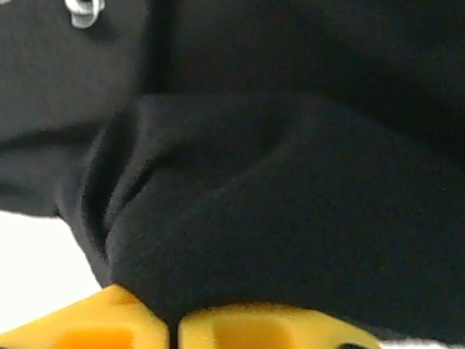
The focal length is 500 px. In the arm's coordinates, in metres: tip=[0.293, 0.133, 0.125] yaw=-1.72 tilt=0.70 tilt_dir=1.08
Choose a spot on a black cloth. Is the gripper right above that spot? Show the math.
Black cloth: pixel (308, 111)
Spot straight below the gripper: (354, 151)
Offset right in the picture ≈ -0.003 m
Offset up in the picture ≈ 0.021 m
Picture right, in the arm's axes = (cos(yaw), sin(yaw)) = (cos(-1.72), sin(-1.72)) = (-0.149, -0.989)
Picture up, in the arm's axes = (-sin(yaw), cos(yaw)) = (0.989, -0.149)
Move = offset right * picture right + offset up * picture up = -0.003 * (-0.149, -0.989) + 0.021 * (0.989, -0.149) = (0.021, 0.000) m
New position = tip + move = (0.293, 0.133) + (0.021, 0.000) = (0.314, 0.133) m
Length of the move = sqrt(0.021^2 + 0.000^2) = 0.021 m
Lined up (within 0.02 m)? 0.021 >= 0.02, so no
